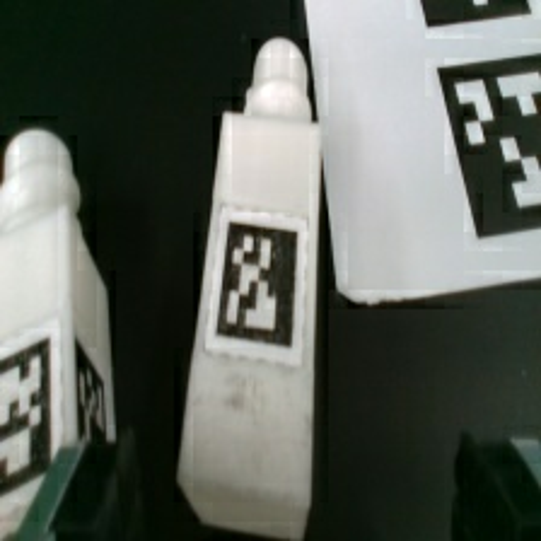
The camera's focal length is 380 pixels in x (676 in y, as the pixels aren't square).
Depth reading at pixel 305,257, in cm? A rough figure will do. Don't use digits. Eleven centimetres.
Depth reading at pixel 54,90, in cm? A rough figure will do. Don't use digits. Seventeen centimetres.
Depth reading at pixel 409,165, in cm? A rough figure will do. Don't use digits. Fifteen centimetres.
